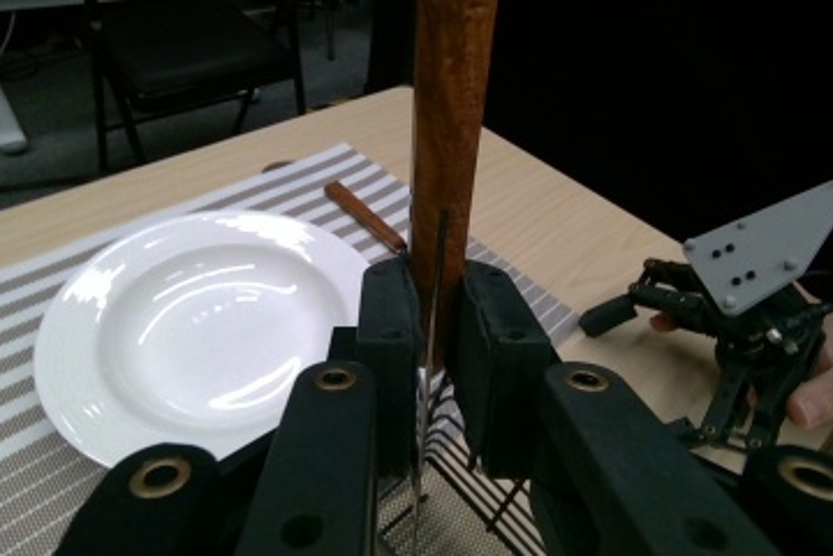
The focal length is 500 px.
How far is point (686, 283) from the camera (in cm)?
34.0
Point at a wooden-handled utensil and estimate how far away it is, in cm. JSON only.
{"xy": [454, 114], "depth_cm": 7.8}
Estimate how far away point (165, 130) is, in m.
1.581
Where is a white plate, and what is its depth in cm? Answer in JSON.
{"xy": [188, 313], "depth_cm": 34.2}
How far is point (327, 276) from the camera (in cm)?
35.7
